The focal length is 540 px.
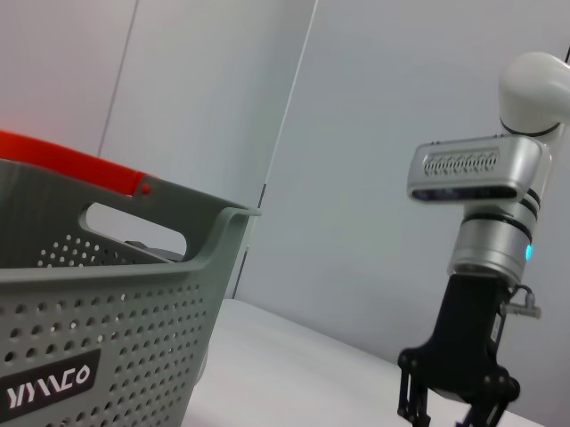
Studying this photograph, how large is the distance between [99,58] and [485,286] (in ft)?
1.37

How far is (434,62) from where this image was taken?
85.6cm

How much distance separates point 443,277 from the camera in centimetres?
84.2

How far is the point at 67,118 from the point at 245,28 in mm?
326

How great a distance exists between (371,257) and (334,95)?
277 millimetres

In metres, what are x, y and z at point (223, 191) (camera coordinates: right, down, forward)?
(-0.086, -0.039, 0.826)

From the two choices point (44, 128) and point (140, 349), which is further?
point (44, 128)

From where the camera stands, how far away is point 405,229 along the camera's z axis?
0.86 meters

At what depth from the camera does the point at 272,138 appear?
0.92 metres

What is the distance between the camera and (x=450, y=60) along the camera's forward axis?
849 millimetres

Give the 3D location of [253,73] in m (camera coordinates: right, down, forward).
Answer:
(-0.039, -0.215, 0.811)

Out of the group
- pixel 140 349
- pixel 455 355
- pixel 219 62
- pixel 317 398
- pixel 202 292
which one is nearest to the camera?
pixel 140 349

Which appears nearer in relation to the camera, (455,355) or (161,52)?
(455,355)

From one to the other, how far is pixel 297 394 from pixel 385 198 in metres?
0.39

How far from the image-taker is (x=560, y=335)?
796 millimetres

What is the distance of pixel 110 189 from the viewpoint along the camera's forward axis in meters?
0.47

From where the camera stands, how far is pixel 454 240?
839mm

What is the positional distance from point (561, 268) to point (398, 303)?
240mm

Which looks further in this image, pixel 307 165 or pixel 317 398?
pixel 307 165

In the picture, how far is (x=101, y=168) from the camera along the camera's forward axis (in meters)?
0.47

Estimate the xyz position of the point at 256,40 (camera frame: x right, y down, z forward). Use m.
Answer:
(-0.033, -0.259, 0.797)

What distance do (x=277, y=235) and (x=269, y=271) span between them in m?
0.07

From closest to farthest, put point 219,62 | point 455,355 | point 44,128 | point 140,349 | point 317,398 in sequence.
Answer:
point 140,349
point 455,355
point 44,128
point 317,398
point 219,62
